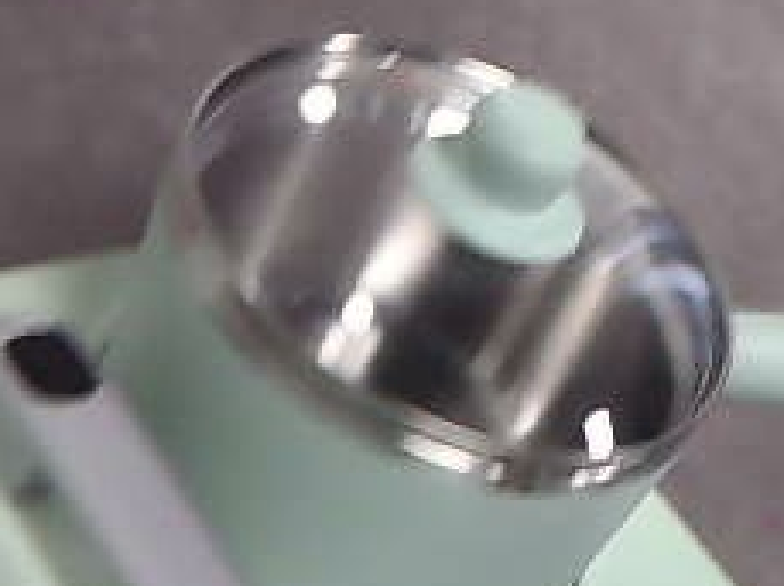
the lid at (415, 231) len = 15.3 centimeters
